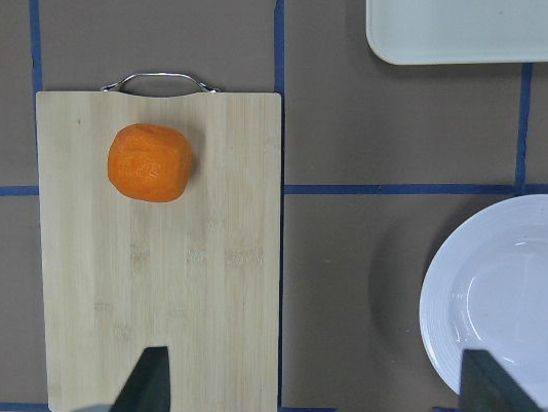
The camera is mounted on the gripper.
Q: I'd like to know the distance between the spot at pixel (397, 8) and the orange at (151, 161). In centimeters, please.
A: 27.8 centimetres
Q: Please tell me the depth of the orange at (151, 161) as seen from the camera. In centimeters, please.
A: 40.9 centimetres
Q: Depth of the spot at pixel (265, 404) from the viewer? In centimeters, please.
A: 50.5 centimetres
Q: Find the real distance, not the image one, between the spot at pixel (387, 134) and the spot at pixel (265, 404). In centimeters, please.
A: 30.9 centimetres
Q: what depth is the spot at pixel (36, 234) at
In centimeters, please.
A: 49.4 centimetres
Q: Less than 31 centimetres from the camera: is that where the spot at pixel (387, 134) is?
A: Nope
Q: I want to know how far the spot at pixel (36, 234) is from the spot at pixel (85, 137). In centimeters, please.
A: 11.8 centimetres
